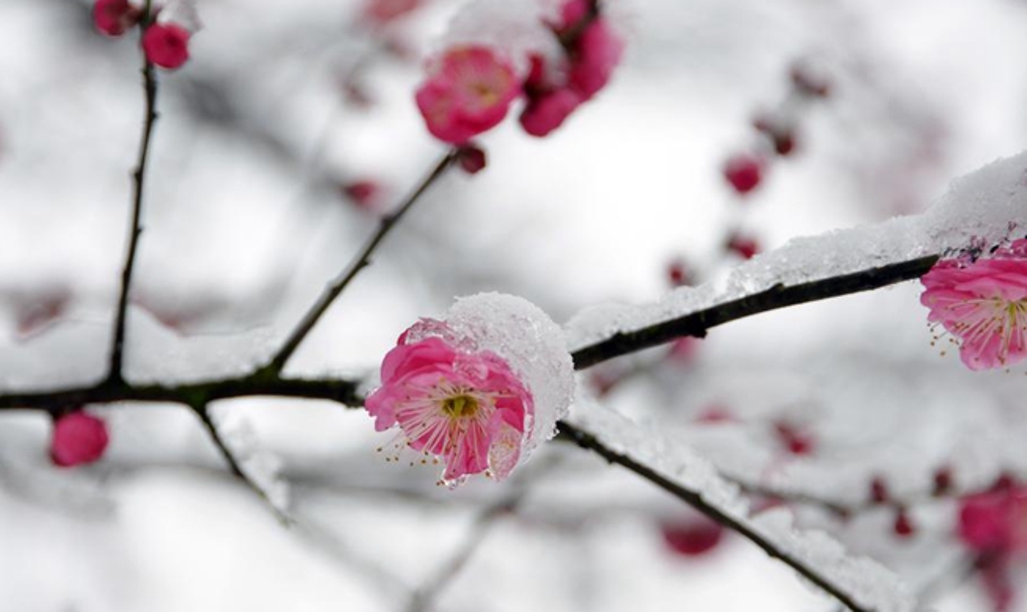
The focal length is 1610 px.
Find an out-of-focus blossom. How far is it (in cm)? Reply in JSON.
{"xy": [468, 93], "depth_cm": 29.0}
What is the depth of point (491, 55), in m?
0.297
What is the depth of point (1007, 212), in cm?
22.1
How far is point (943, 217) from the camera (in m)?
0.227
